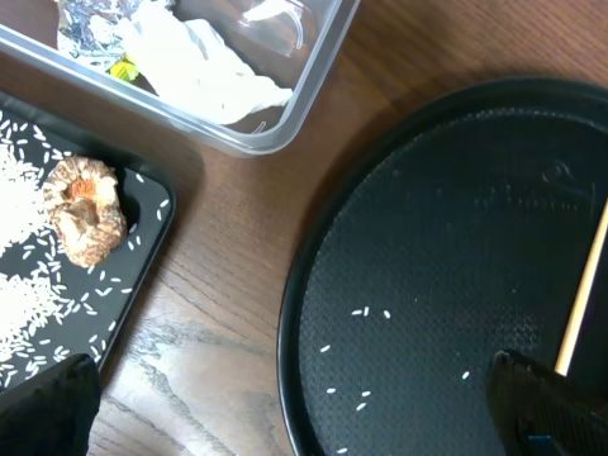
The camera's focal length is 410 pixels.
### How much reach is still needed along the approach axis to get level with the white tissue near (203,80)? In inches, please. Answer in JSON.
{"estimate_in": 7.4}

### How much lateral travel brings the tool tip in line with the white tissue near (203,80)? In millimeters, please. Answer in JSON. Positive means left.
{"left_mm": 54}

